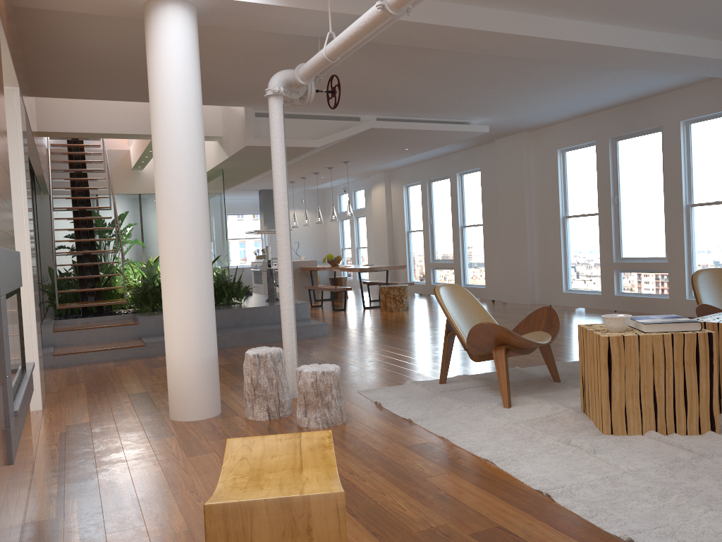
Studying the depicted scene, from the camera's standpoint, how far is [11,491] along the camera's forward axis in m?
2.16

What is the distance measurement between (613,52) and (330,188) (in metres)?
12.0

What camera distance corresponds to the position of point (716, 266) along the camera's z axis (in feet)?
23.7

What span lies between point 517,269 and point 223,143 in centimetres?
502

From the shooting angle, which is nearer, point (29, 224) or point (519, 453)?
point (519, 453)

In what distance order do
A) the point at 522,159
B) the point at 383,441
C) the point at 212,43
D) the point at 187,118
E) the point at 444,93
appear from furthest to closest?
the point at 522,159 > the point at 444,93 > the point at 212,43 > the point at 187,118 > the point at 383,441

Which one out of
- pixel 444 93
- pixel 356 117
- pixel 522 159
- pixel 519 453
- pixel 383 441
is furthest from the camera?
pixel 522 159

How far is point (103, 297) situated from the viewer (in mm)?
8347

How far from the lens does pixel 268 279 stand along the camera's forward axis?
8510 millimetres

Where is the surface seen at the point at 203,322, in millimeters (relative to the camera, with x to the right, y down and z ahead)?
(-996, 323, 3954)

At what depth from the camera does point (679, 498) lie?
2.37m

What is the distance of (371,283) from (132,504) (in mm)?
9186

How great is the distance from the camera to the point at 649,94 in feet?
25.0

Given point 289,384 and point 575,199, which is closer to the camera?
point 289,384

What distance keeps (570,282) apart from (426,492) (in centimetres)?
735

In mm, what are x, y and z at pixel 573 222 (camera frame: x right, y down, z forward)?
(3127, -711, 9199)

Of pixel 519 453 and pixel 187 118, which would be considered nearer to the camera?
pixel 519 453

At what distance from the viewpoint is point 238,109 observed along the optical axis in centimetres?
738

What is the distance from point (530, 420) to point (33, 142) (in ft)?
18.2

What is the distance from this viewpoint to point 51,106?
7.31 meters

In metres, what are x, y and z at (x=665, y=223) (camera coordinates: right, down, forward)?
(3.79, -0.59, 7.76)

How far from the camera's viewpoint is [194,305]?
12.9 ft

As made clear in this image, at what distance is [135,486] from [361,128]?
5.74 m
